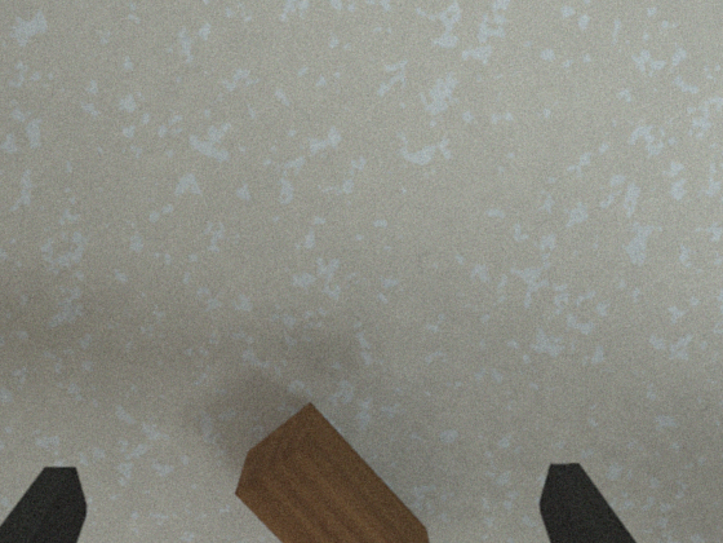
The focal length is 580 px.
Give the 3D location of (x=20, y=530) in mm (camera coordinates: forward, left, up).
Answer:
(100, 60, -45)

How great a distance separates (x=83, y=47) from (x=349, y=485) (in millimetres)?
138

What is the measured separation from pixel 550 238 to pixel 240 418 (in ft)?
0.352

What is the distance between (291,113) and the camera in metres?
0.160

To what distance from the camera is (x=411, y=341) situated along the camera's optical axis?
6.91 inches

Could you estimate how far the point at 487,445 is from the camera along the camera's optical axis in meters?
0.183

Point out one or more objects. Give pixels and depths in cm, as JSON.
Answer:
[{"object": "block", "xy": [335, 510], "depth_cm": 15.9}]

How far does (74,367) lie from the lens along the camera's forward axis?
6.85 inches

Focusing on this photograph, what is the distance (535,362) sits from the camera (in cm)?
17.8

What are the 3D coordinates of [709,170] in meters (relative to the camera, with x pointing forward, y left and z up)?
(0.167, -0.097, 0.028)

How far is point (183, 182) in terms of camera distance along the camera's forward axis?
163mm

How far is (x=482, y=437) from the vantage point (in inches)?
7.20

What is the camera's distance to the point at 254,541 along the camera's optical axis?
0.618 feet

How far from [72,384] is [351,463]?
0.088 metres

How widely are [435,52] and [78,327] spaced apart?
129mm
